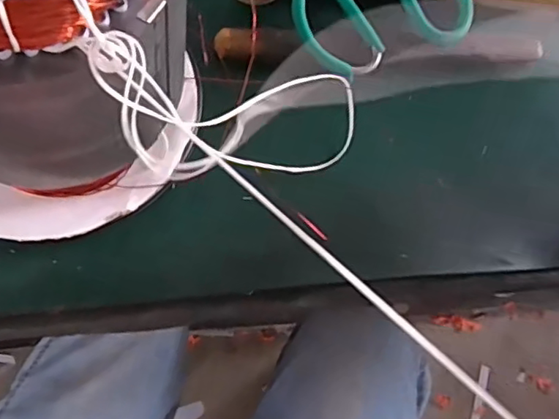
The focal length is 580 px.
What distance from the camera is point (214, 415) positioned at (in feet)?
3.414

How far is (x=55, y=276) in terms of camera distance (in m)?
0.330

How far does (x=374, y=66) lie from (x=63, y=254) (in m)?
0.242

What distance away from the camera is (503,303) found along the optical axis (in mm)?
1247

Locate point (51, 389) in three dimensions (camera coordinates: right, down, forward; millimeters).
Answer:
(-201, 158, 491)

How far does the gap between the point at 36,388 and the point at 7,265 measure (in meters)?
0.217

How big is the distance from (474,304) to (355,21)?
94.1 centimetres

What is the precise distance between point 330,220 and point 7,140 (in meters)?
0.201

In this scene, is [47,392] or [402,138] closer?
[402,138]

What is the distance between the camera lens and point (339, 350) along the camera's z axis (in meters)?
0.543

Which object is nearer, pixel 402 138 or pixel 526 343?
pixel 402 138

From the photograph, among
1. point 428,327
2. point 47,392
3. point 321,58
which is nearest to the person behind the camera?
point 321,58

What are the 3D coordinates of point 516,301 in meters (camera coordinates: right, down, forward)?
(0.458, 0.180, 1.252)

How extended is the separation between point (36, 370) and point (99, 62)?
386 mm

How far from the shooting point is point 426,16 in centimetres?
42.7

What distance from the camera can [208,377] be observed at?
1068 mm

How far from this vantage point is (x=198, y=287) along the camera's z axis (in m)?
0.342

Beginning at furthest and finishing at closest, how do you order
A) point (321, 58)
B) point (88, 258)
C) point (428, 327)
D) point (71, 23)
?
point (428, 327) > point (321, 58) > point (88, 258) > point (71, 23)

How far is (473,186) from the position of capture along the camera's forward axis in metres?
0.406

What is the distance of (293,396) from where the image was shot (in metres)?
0.542

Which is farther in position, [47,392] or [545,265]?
[47,392]

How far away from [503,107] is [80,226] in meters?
0.299

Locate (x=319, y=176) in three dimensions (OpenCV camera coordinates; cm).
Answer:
(2.4, -2.2, 38.6)
